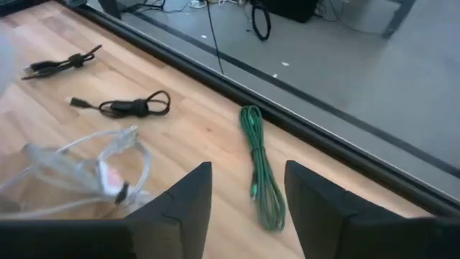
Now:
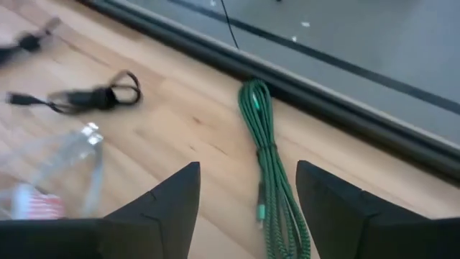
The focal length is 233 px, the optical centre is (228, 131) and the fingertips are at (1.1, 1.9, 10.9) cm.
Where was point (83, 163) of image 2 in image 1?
[126, 153]
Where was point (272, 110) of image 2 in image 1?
[262, 126]
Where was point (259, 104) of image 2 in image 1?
[254, 121]
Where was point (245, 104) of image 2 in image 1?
[244, 121]
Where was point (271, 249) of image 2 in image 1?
[260, 214]
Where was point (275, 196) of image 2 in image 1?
[264, 181]
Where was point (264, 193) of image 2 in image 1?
[256, 179]
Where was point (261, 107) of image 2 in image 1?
[255, 123]
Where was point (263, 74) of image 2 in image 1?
[256, 101]
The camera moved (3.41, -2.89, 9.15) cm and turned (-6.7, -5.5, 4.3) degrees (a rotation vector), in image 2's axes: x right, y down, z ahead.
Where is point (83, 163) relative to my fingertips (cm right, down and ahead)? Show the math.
Match in image 1: (126, 153)
Lens distortion: small
Without the rotation = (126, 153) rotated by (6.7, 5.5, -4.3) degrees = (153, 132)
Disparity in x = 153 − 83 = 70 px
Pixels from centre = 153 − 228 = -75 px
Depth = (focal length × move right − pixels from centre × move ahead) ÷ disparity = (233 × 3.41 − (-75) × 9.15) ÷ 70 = (794.53 − (-686.25)) ÷ 70 = 1480.78 ÷ 70 = 21.2 cm
Right of the camera ≈ -13.4 cm
Down from the camera ≈ 3.0 cm
Offset = (right, down, depth) − fingertips = (-13.4, 3.0, 21.2) − (1.1, 1.9, 10.9) = (-14.5, 1.1, 10.3) cm
Would the fingertips close on that exact spot? no
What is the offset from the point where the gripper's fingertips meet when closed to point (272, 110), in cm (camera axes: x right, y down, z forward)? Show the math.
Match in image 1: (262, 126)
Lens distortion: small
Without the rotation = (262, 126) rotated by (6.7, 5.5, -4.3) degrees = (284, 95)
Disparity in y = 95 − 110 = -15 px
Pixels from centre = 95 − 131 = -36 px
Depth = (focal length × move down − pixels from centre × move ahead) ÷ disparity = (233 × (-2.89) − (-36) × 9.15) ÷ (-15) = (-673.37 − (-329.4)) ÷ (-15) = -343.97 ÷ (-15) = 22.9 cm
Right of the camera = (x − centre x) × depth ÷ focal length = (272 − 228) × 22.9 ÷ 233 = 4.3 cm
Down from the camera = (y − centre y) × depth ÷ focal length = (110 − 131) × 22.9 ÷ 233 = -2.1 cm
Offset = (right, down, depth) − fingertips = (4.3, -2.1, 22.9) − (1.1, 1.9, 10.9) = (3.2, -4.0, 12.0) cm
Would the fingertips close on that exact spot? no
